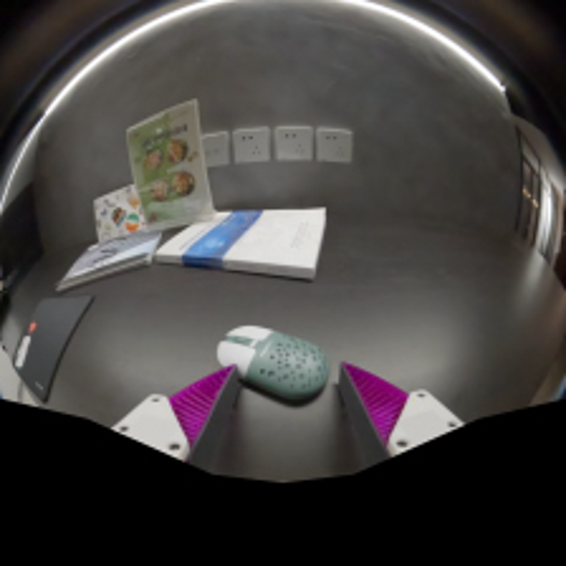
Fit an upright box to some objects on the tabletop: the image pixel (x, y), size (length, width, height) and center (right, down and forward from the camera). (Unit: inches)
- green and white computer mouse: [289, 367], [4.1, 2.1, 1.1], [-0.4, 2.8, 7.5] in

